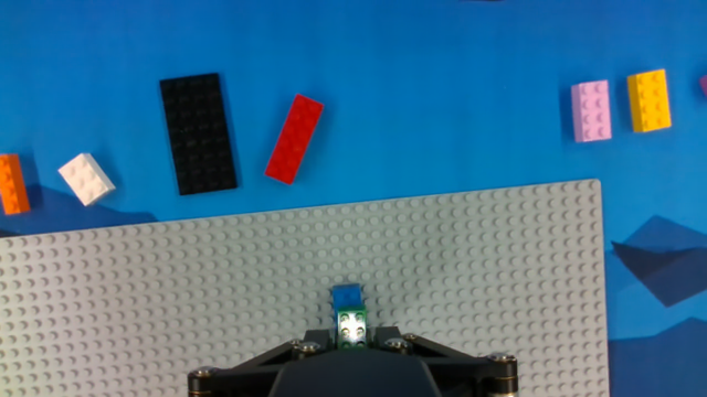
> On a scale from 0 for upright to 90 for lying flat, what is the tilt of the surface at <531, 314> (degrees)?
85
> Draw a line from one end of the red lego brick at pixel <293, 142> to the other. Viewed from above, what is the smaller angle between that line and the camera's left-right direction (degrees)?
67
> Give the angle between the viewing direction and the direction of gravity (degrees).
5
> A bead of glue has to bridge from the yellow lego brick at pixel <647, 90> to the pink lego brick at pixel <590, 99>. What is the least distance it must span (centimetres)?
1.4
